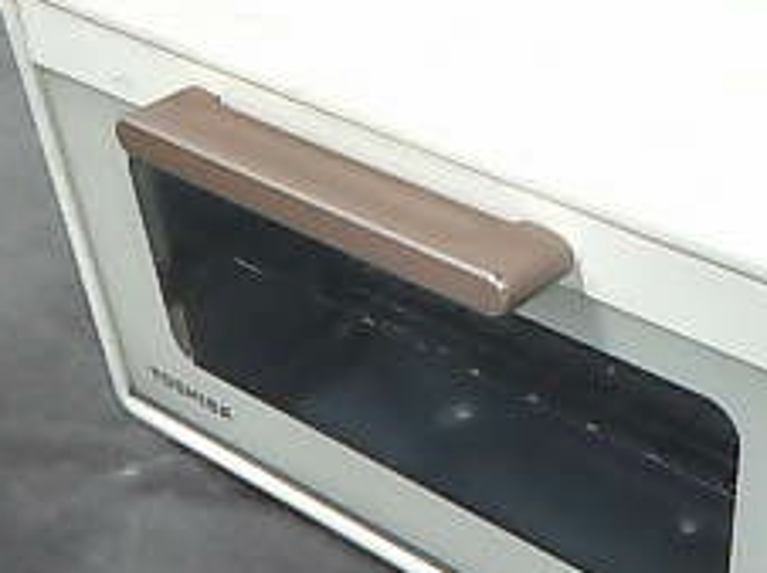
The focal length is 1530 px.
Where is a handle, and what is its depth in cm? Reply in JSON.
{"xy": [439, 245], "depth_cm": 36.3}
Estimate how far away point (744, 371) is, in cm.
35.1
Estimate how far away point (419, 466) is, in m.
0.49
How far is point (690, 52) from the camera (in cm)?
38.9
